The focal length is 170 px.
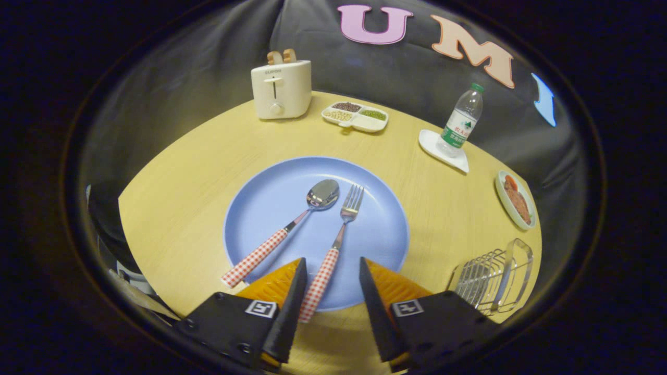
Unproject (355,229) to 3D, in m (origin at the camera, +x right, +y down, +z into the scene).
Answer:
(0.022, 0.049, 0.198)

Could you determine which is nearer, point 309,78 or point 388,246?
point 388,246

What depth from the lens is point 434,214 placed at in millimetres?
232

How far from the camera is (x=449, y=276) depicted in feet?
0.552

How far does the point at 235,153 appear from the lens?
27.8 centimetres

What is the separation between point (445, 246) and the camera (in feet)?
0.653

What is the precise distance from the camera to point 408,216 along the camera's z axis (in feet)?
0.742

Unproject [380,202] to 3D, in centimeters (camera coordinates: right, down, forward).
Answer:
(5.7, 1.2, 22.0)

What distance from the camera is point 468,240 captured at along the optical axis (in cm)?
20.5

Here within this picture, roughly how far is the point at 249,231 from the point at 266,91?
33.6 centimetres

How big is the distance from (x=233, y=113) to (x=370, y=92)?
496mm

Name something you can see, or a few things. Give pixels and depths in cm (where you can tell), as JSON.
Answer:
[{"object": "fork", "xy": [336, 242], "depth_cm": 17.4}, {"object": "water bottle", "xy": [461, 122]}, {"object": "cream toaster", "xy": [281, 90], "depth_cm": 29.2}, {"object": "wire cutlery holder", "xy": [493, 278]}, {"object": "round blue plate", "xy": [271, 203], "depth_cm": 20.6}, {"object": "spoon", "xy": [292, 224], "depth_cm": 18.0}]

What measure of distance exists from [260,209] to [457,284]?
0.897 feet

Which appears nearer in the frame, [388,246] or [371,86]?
[388,246]

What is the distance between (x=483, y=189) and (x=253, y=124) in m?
0.579

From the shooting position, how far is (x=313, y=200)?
20.8 cm

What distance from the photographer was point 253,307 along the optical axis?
5.9 centimetres

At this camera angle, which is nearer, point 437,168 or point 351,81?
point 437,168
